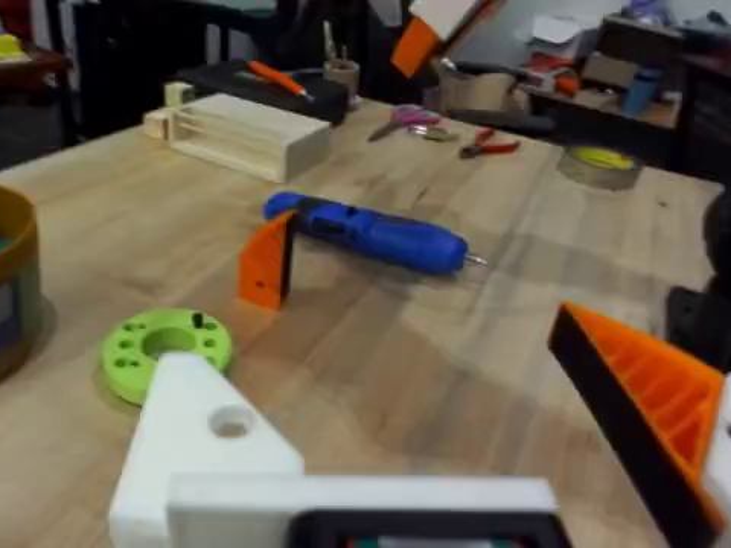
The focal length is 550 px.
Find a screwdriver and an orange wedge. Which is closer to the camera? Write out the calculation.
Screwdriver: pixel (369, 236), depth ≈ 52.6 cm
Orange wedge: pixel (268, 261), depth ≈ 44.3 cm
Depths: 44.3 < 52.6
Answer: orange wedge
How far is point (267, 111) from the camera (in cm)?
74.3
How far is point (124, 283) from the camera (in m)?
0.477
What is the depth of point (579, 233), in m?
0.635
